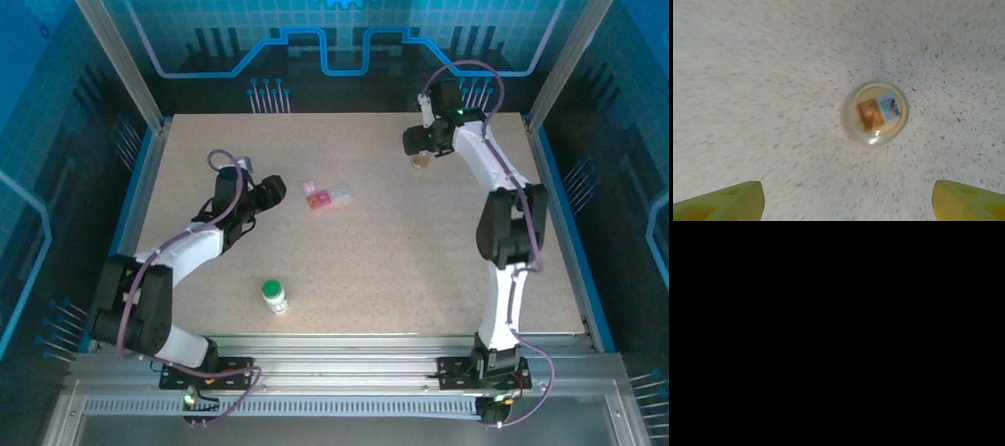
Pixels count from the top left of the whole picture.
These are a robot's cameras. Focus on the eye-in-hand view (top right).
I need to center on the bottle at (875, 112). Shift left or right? The answer is right.
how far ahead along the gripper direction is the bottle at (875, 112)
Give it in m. Roughly 0.14 m ahead of the tips.
